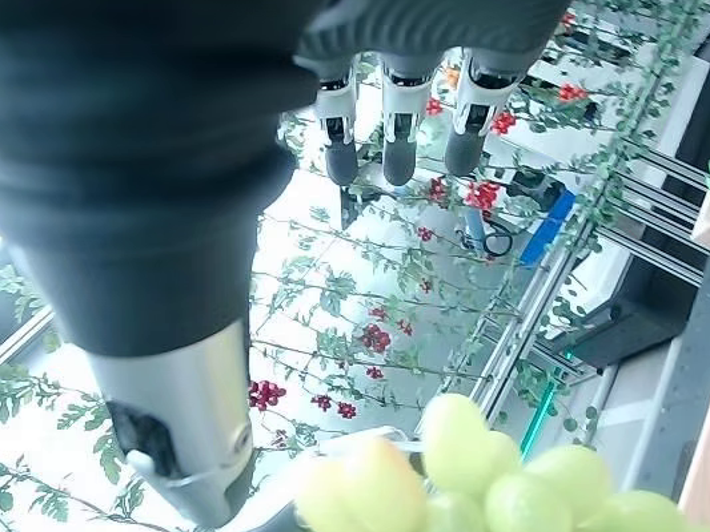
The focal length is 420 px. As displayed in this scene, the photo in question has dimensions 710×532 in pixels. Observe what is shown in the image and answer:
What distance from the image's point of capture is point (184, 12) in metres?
0.046

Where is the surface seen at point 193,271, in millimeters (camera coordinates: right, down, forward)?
(-24, 1, 61)

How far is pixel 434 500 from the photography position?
13.1 cm

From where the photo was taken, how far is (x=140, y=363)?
0.216 ft

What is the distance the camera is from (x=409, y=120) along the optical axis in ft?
0.605

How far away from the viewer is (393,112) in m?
0.180

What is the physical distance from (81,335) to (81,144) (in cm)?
3.1

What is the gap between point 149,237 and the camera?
56 millimetres

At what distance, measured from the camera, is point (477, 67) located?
13.1 centimetres

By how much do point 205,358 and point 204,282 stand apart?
1.4cm

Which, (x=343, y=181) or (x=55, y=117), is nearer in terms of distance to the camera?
(x=55, y=117)

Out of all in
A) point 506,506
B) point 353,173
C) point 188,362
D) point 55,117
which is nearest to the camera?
point 55,117

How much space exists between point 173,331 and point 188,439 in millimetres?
23

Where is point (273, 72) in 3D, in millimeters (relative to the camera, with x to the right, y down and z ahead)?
(-11, -26, 56)

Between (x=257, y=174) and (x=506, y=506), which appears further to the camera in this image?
(x=506, y=506)

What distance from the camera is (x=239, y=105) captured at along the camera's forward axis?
2.13 inches

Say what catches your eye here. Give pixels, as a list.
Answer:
- green grapes (496, 499)
